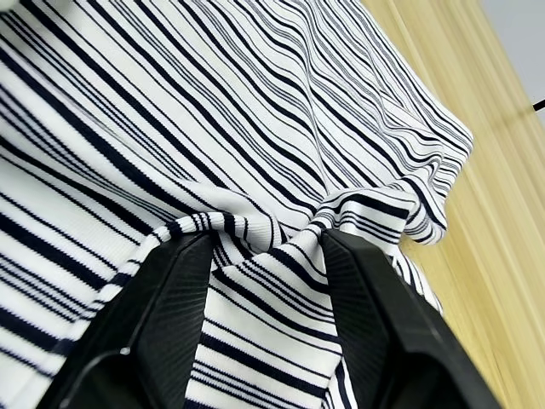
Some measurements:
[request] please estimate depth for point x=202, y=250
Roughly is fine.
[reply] 3 in
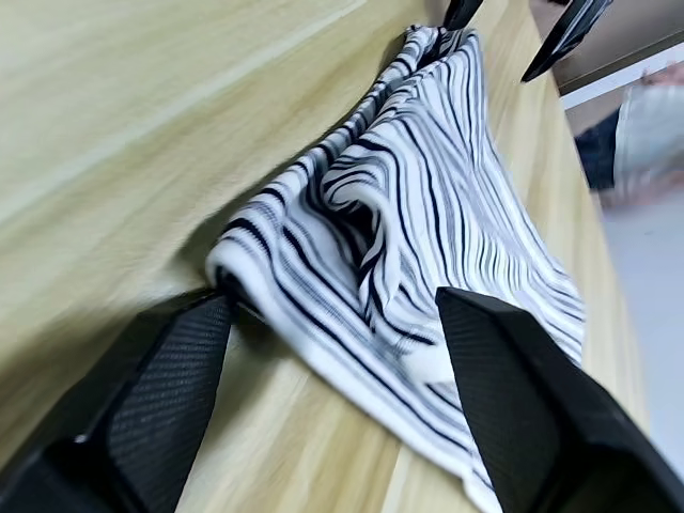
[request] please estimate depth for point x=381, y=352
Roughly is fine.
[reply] 5 in
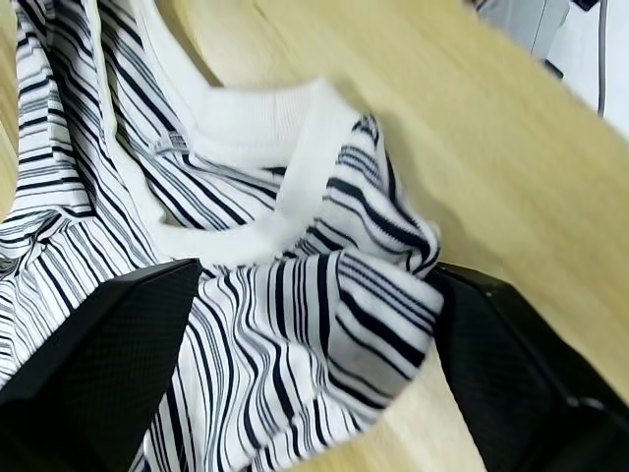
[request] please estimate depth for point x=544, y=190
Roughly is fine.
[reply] 3 in
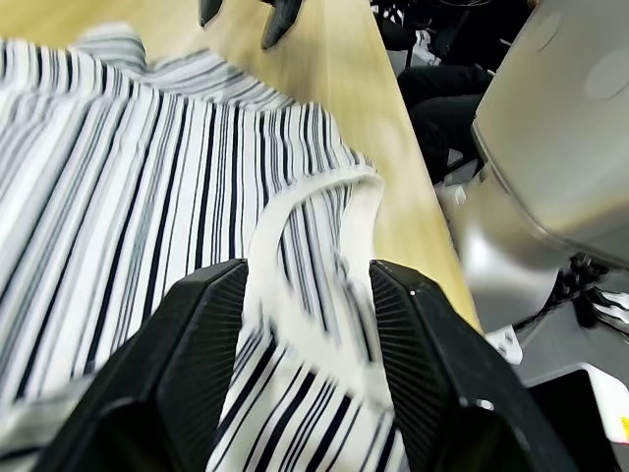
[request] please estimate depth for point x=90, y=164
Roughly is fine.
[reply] 6 in
